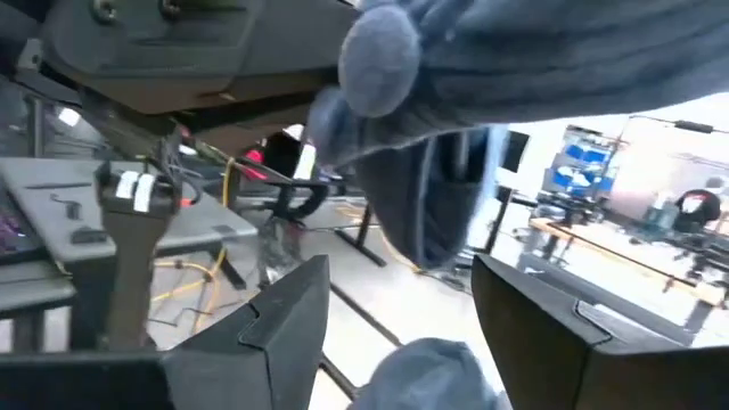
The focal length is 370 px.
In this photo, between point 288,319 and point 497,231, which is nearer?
point 288,319

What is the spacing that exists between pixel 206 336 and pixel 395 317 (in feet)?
9.16

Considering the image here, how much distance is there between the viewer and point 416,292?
3186mm

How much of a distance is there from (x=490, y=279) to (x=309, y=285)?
0.147ft

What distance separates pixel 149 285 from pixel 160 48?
1.521ft

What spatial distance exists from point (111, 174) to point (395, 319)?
2.48 metres

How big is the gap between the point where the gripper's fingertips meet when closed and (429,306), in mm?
3046

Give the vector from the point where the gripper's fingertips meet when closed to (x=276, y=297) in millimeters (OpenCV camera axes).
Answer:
(-30, 0, -33)

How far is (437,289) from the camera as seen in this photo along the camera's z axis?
3331 millimetres

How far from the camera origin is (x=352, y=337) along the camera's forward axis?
2363mm

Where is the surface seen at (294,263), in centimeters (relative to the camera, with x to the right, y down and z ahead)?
(-50.6, 37.9, 242.7)

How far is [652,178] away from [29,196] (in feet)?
13.55

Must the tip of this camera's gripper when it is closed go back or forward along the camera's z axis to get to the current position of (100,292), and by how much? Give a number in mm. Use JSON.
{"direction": "forward", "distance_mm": 694}

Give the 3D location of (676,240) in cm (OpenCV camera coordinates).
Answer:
(250.0, 28.7, 299.4)

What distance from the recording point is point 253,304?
0.07 meters

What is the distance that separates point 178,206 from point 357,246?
3335 millimetres

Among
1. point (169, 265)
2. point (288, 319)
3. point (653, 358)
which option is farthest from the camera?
point (169, 265)

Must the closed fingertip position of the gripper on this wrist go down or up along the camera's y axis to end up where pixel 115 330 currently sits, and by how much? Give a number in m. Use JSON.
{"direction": "down", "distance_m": 0.147}

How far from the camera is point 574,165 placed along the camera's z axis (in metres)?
3.64

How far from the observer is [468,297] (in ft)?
10.87

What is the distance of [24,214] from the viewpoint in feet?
2.71

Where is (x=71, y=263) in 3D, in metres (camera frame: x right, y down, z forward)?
(-0.606, 0.117, 0.736)

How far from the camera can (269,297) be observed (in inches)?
3.00

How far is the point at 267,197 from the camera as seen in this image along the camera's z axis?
12.492ft

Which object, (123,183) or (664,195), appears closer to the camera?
(123,183)

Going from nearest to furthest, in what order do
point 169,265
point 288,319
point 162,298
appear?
point 288,319, point 162,298, point 169,265
